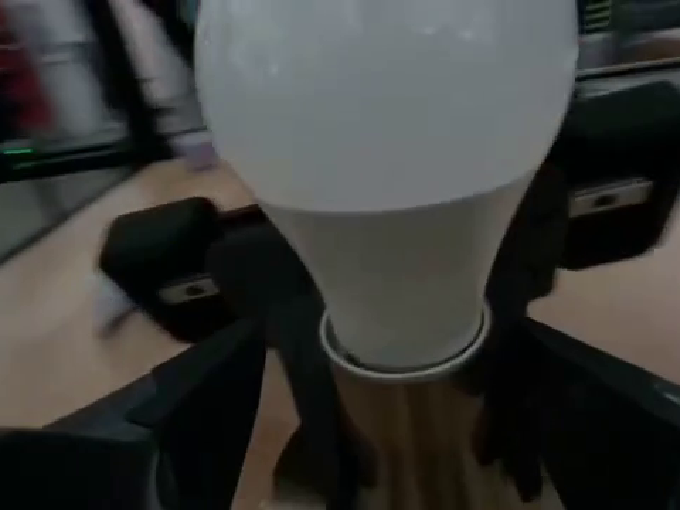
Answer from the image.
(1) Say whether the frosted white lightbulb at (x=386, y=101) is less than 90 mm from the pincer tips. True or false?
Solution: true
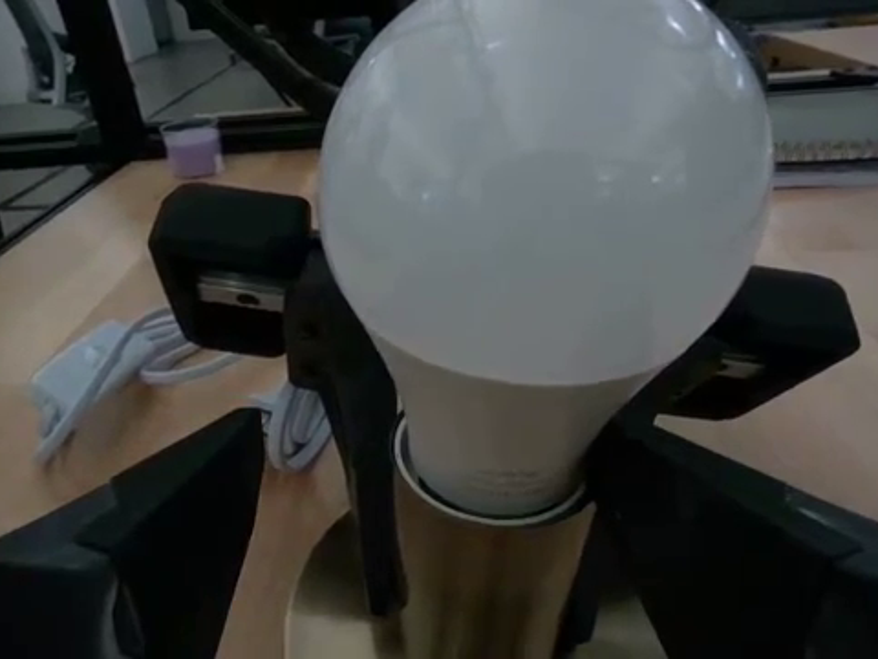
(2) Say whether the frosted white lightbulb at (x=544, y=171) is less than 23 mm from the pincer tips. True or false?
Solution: false
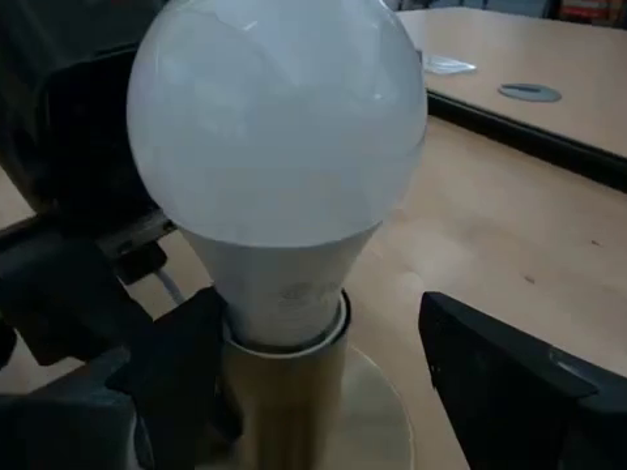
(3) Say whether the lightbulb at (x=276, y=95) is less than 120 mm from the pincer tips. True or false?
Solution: true
